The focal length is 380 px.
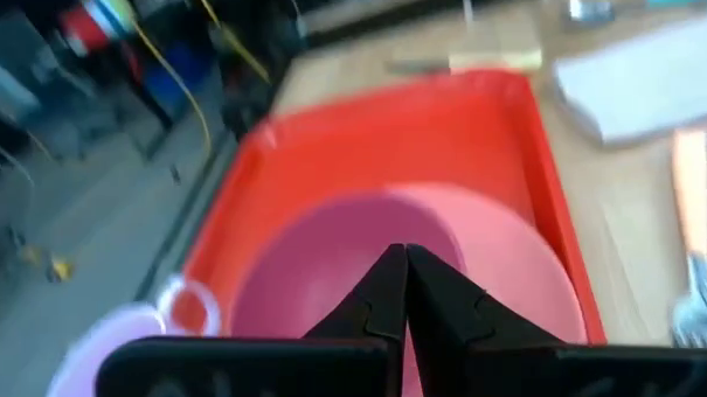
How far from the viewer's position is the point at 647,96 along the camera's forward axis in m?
0.343

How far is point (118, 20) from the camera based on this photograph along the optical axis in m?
2.014

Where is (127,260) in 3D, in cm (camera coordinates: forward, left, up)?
(207.7, 124.1, -34.4)

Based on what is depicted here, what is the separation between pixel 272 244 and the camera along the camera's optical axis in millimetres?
277

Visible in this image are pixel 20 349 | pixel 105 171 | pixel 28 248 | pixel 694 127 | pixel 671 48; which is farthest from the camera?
pixel 105 171

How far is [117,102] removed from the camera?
11.840 feet

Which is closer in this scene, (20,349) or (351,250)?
(351,250)

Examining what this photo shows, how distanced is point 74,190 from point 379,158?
3380 mm

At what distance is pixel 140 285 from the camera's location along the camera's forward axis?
6.210 ft

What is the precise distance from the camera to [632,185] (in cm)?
29.3

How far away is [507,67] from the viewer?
16.07 inches

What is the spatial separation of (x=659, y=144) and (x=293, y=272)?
0.315 metres

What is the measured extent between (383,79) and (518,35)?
183 millimetres

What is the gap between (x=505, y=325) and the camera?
0.202 feet

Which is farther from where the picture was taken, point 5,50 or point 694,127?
point 5,50

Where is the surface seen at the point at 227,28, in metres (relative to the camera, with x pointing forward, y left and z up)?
(2.010, 0.673, 0.907)

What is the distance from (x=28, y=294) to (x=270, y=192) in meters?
2.603

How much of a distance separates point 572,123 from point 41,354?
95.29 inches

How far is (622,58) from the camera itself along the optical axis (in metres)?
0.387

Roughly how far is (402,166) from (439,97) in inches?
4.52

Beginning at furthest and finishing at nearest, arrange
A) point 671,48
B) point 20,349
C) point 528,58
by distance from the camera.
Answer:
point 20,349 → point 528,58 → point 671,48

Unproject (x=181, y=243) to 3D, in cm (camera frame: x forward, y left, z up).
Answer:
(199.4, 90.5, -23.7)

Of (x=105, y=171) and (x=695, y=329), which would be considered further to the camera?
(x=105, y=171)
